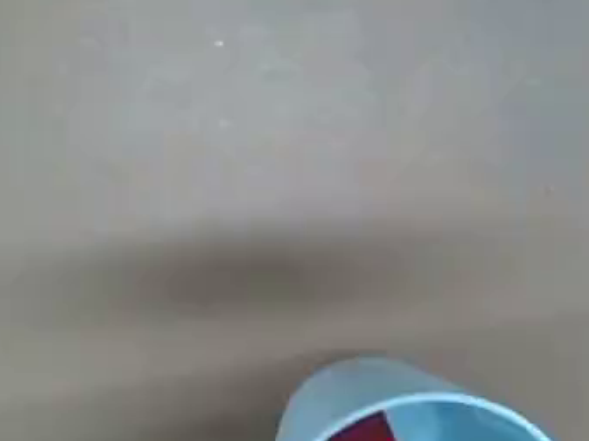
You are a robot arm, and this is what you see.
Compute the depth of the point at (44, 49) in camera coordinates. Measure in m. 0.240 metres
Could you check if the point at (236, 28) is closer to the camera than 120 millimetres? Nope
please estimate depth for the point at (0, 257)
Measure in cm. 24.3 centimetres
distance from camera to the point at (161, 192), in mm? 245 millimetres
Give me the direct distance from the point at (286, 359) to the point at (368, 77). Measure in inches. 4.2 inches
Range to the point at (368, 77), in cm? 24.6 centimetres
